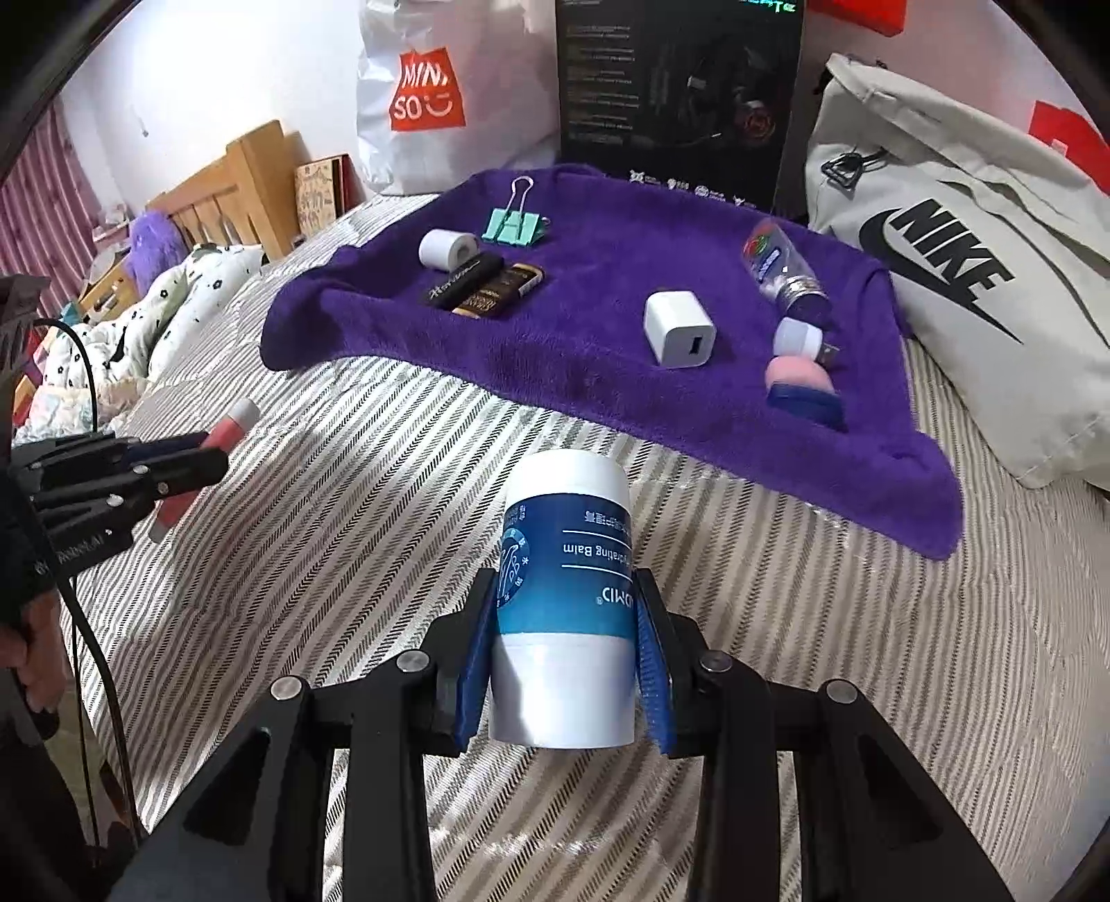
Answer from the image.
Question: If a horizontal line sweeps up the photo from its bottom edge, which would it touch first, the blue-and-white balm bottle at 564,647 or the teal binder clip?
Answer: The blue-and-white balm bottle

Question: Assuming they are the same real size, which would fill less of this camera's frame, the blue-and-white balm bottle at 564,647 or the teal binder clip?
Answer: The teal binder clip

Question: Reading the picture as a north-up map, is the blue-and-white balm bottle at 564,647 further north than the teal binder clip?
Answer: No

